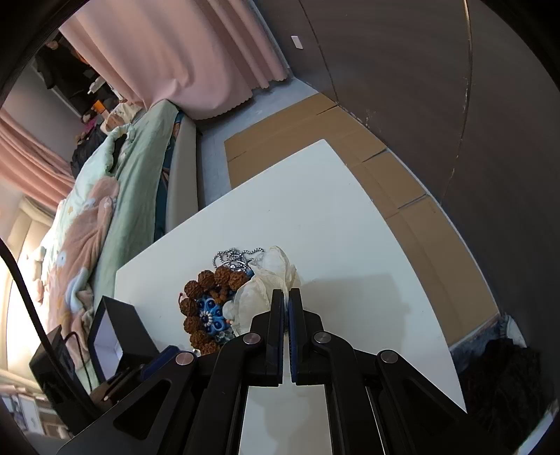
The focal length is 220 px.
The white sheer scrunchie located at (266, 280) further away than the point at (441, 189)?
nope
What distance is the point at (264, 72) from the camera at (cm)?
It's 116.8 cm away.
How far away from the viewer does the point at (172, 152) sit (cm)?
86.8 cm.
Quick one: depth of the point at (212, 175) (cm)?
Its depth is about 110.2 cm.
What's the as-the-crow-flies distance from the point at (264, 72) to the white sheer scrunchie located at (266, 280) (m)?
Roughly 1.598 m in a straight line.
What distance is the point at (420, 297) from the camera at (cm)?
Roughly 13.8 cm from the viewpoint.
